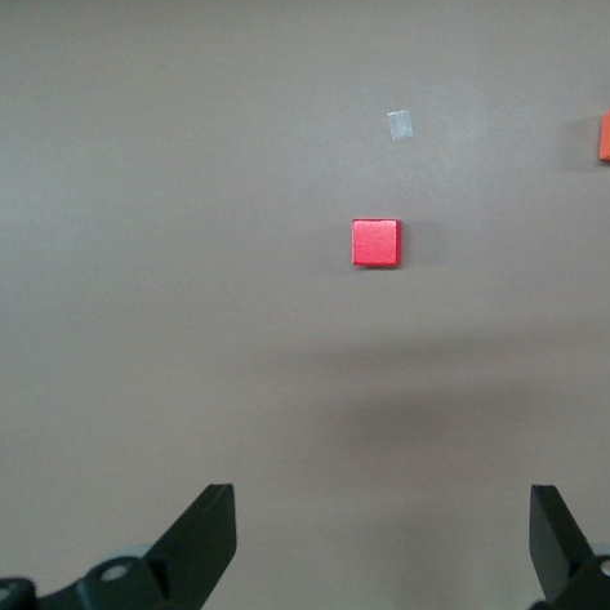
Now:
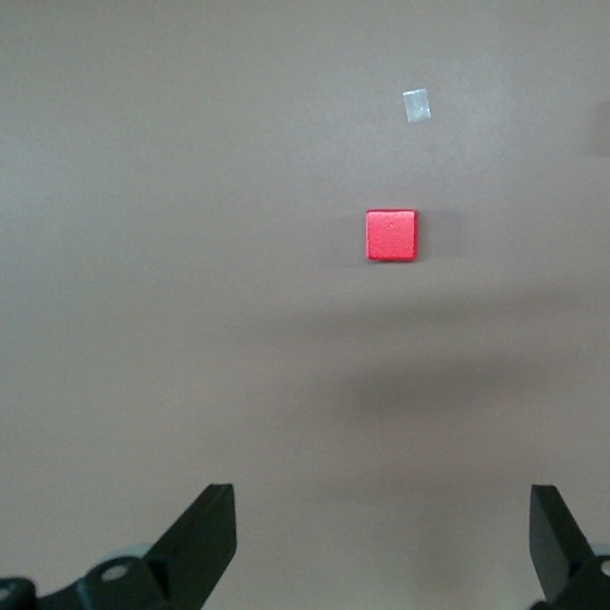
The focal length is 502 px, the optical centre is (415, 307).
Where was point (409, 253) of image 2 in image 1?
[392, 259]
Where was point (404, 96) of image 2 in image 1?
[388, 116]
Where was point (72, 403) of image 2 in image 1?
[75, 401]
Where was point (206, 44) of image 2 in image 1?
[209, 69]
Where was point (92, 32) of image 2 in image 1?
[106, 59]
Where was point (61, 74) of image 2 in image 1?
[76, 96]
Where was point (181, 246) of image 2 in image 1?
[181, 253]
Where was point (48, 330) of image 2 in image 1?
[54, 332]
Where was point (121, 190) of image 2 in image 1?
[127, 201]
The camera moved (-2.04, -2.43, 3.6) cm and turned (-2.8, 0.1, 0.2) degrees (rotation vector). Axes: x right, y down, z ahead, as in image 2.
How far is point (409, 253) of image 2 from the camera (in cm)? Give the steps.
In image 1: (392, 259)
Lens distortion: small
With the camera's turn undone = (392, 259) rotated by (2.8, -0.1, -0.2) degrees = (391, 234)
Disparity in y = 234 - 253 = -19 px
Pixels from centre = 234 - 307 = -73 px
Depth = (focal length * move down - pixels from centre * move ahead) / disparity = (502 * (-2.43) - (-73) * 3.6) / (-19) = (-1219.86 - (-262.8)) / (-19) = -957.06 / (-19) = 50.4 cm
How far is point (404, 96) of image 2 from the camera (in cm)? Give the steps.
In image 1: (388, 116)
Lens distortion: small
With the camera's turn undone = (388, 116) rotated by (2.8, -0.1, -0.2) degrees = (386, 87)
Disparity in x = 386 - 404 = -18 px
Pixels from centre = 386 - 415 = -29 px
Depth = (focal length * move right - pixels from centre * move ahead) / disparity = (502 * (-2.04) - (-29) * 3.6) / (-18) = (-1024.08 - (-104.4)) / (-18) = -919.68 / (-18) = 51.1 cm
